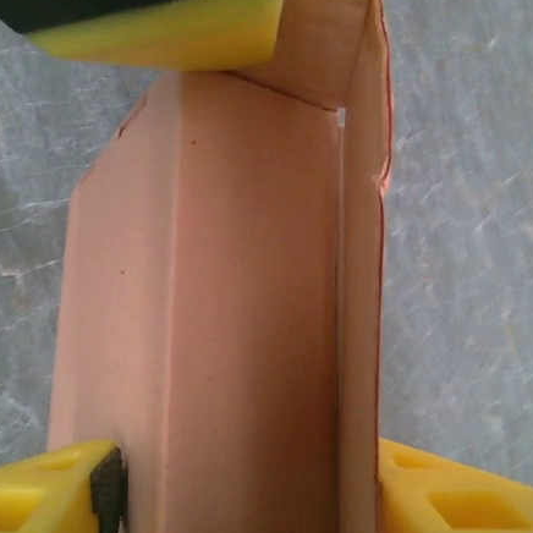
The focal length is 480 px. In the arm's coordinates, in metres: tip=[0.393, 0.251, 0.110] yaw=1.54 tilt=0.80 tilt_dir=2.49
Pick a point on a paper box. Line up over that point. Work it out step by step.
Paper box: at (227, 336)
Going straight down, the gripper lands at: (234, 461)
Offset right in the image: about -0.008 m
Offset up in the image: about 0.023 m
Image right, in the arm's axes = (cos(yaw), sin(yaw)) = (cos(1.54), sin(1.54)) = (0.031, 1.000)
Image up, in the arm's axes = (-sin(yaw), cos(yaw)) = (-1.000, 0.031)
Move = offset right * image right + offset up * image up = -0.008 * (0.031, 1.000) + 0.023 * (-1.000, 0.031) = (-0.023, -0.007) m
New position = tip + move = (0.393, 0.251) + (-0.023, -0.007) = (0.370, 0.244) m
Length of the move = sqrt((-0.023)^2 + (-0.007)^2) = 0.024 m
Lined up to begin with (within 0.02 m)? 0.024 >= 0.02, so no
